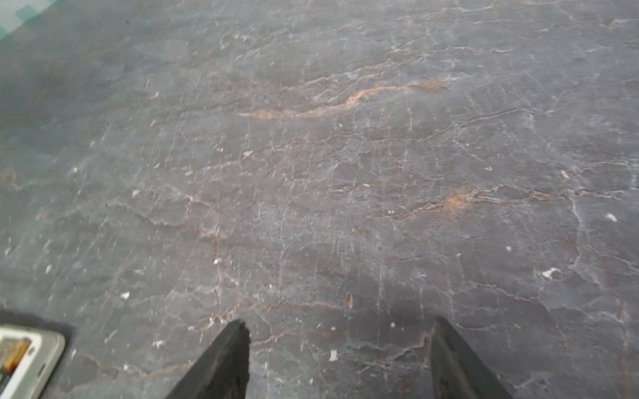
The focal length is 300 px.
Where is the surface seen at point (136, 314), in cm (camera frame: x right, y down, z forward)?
(-10.4, 6.1, 18.7)

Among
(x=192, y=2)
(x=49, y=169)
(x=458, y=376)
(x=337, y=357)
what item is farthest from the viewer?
(x=192, y=2)

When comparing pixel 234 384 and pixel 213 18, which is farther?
pixel 213 18

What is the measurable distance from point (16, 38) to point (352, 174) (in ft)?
1.911

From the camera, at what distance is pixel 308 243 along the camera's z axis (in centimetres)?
18.5

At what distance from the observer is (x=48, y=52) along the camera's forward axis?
411mm

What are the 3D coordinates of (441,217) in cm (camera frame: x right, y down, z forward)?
(7.2, 0.9, 17.3)

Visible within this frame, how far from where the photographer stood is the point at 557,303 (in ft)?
0.458

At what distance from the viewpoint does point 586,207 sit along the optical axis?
156 mm

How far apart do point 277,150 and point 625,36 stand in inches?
10.95

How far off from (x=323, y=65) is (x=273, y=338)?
0.691ft

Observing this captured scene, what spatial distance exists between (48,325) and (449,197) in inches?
9.90

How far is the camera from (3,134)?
0.326 m

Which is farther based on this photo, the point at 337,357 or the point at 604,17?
the point at 604,17

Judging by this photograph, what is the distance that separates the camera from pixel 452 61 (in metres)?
0.232

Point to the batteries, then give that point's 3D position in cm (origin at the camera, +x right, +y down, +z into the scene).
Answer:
[6,370], at (-16.0, 8.1, 17.6)

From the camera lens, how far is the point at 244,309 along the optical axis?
174mm

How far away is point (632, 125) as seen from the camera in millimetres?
170
